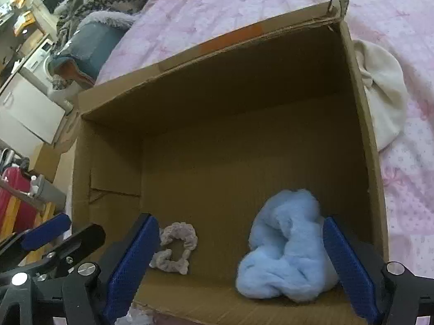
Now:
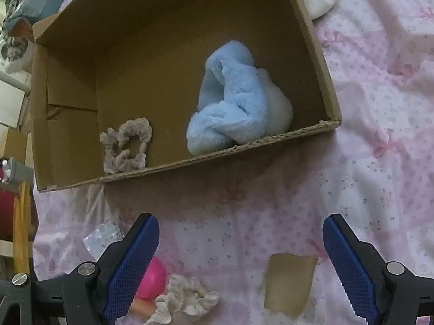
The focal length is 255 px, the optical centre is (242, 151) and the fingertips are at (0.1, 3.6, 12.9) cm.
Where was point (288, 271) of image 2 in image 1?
out of view
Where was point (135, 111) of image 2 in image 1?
[181, 209]
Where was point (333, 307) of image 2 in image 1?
out of view
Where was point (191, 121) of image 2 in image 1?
[246, 263]
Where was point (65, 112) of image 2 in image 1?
[107, 197]
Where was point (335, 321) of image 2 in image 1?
out of view
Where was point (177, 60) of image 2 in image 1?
[233, 176]
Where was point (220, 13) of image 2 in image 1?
[285, 134]
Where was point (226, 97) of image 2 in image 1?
[287, 255]
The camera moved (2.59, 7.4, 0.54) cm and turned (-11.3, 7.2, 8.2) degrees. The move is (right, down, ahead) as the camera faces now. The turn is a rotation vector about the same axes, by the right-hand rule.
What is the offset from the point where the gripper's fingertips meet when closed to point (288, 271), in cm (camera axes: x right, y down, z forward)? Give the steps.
In image 1: out of view, so can't triangulate
Depth by eye ≈ 16.2 cm
Right of the camera ≈ 3.2 cm
Down from the camera ≈ 8.4 cm
Offset = (right, down, depth) − fingertips = (3.2, 8.4, 16.2) − (0.1, 3.6, 12.9) = (3.1, 4.8, 3.3) cm
If I closed now, would that point be between the fingertips? no
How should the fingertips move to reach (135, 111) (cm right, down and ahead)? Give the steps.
In image 1: (181, 209)
Lens distortion: too large to triangulate
Depth by eye ≈ 27.3 cm
Right of the camera ≈ -12.3 cm
Down from the camera ≈ -4.6 cm
Offset = (right, down, depth) − fingertips = (-12.3, -4.6, 27.3) − (0.1, 3.6, 12.9) = (-12.4, -8.2, 14.4) cm
If I closed now, would that point be between the fingertips? no
